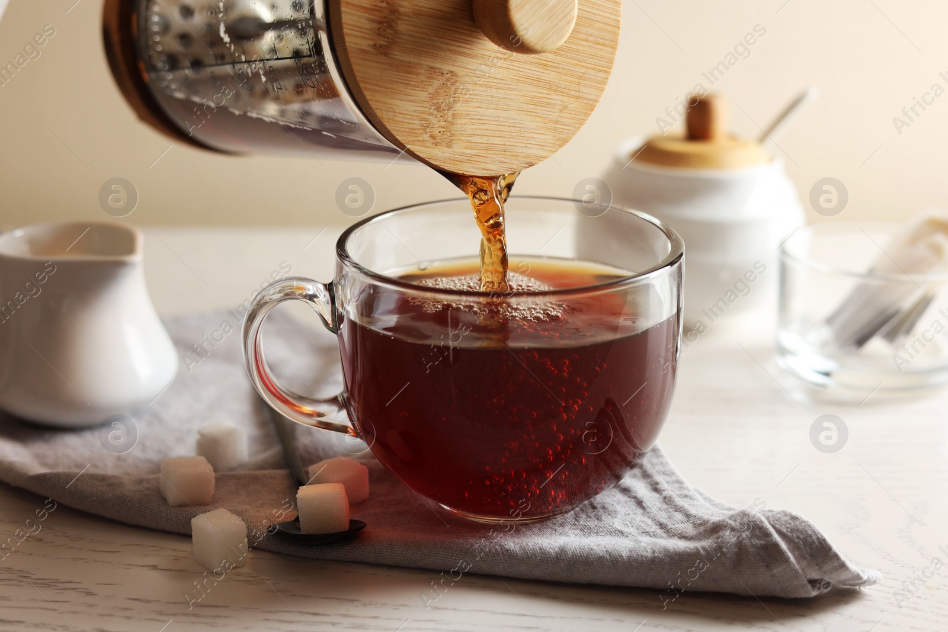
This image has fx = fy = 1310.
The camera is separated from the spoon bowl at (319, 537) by 15 in.
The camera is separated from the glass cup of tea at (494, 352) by 14 in.
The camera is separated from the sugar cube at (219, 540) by 15 in.
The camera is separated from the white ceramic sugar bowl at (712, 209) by 22 in.
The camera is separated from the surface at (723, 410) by 19 in.
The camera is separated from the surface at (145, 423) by 19 in.
